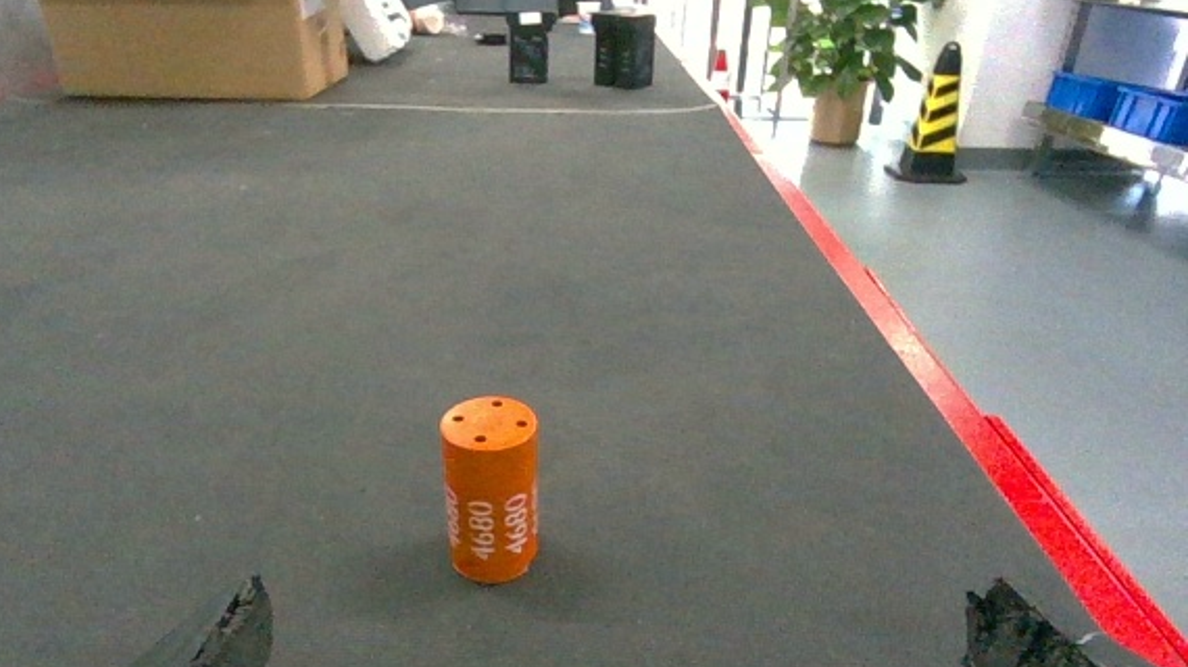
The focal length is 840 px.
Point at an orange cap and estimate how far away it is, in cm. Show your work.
Position in the image: (490, 490)
Endpoints: (488, 394), (488, 584)
Span in pixels = 584 - 394 = 190 px
Real span ≈ 9.1 cm
Distance from the camera = focal length × real span / span in pixels = 840 × 9.1 / 190 = 40.2 cm
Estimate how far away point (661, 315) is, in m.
0.693
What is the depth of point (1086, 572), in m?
0.411
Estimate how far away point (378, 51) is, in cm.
185.5
